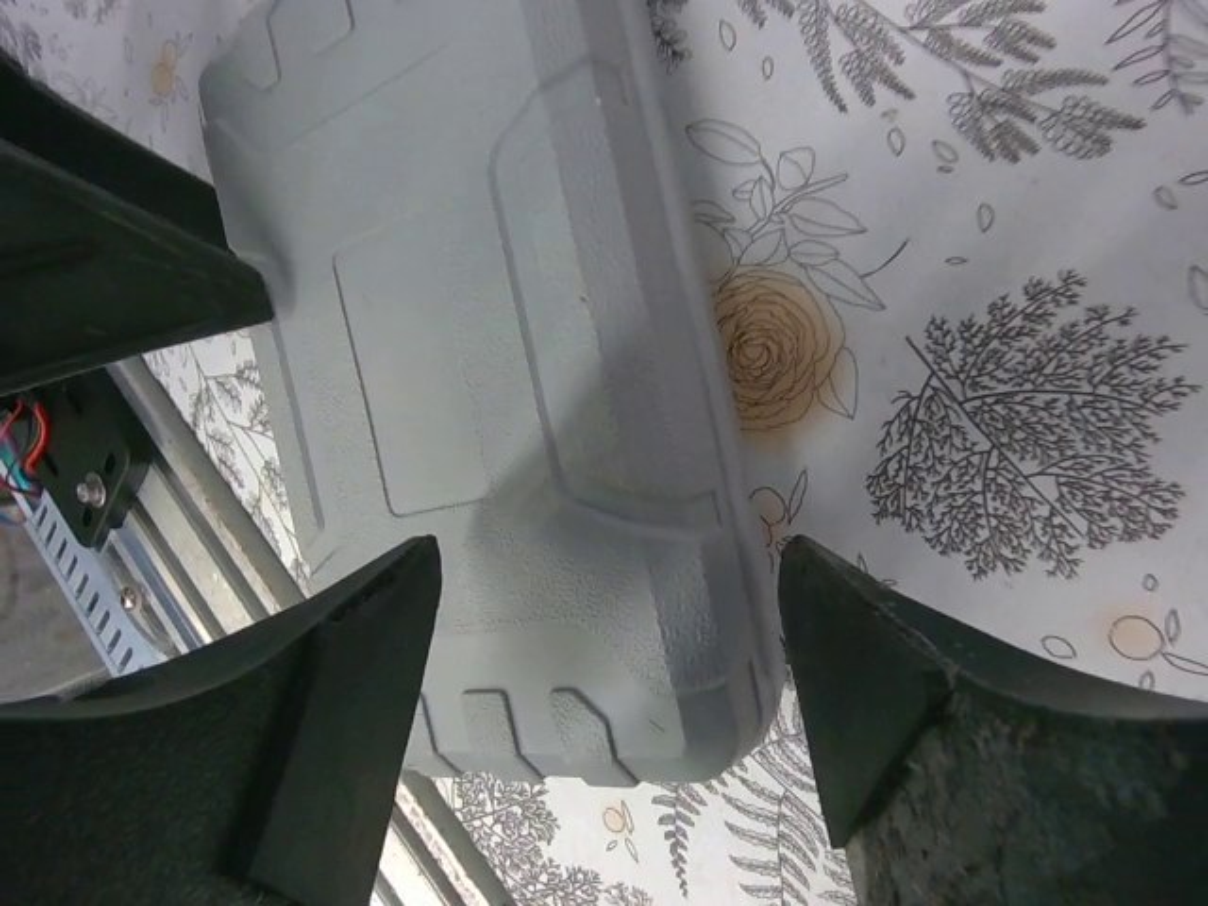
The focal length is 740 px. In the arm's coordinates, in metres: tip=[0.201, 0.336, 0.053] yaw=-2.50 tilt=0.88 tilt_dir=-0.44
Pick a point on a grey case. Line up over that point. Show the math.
Grey case: pixel (446, 180)
Going straight down, the gripper lands at: (607, 553)
Offset right in the picture ≈ -0.035 m
Offset up in the picture ≈ 0.076 m
Picture right, in the arm's axes = (cos(yaw), sin(yaw)) = (cos(-2.50), sin(-2.50)) = (-0.801, -0.598)
Picture up, in the arm's axes = (-sin(yaw), cos(yaw)) = (0.598, -0.801)
Move = offset right × picture right + offset up × picture up = -0.035 × (-0.801, -0.598) + 0.076 × (0.598, -0.801) = (0.073, -0.040) m
Goal = tip + move = (0.201, 0.336) + (0.073, -0.040) = (0.274, 0.296) m
Distance to move = √(0.073² + (-0.040)²) = 0.083 m
Already lined up (within 0.02 m)? 0.083 ≥ 0.02, so no
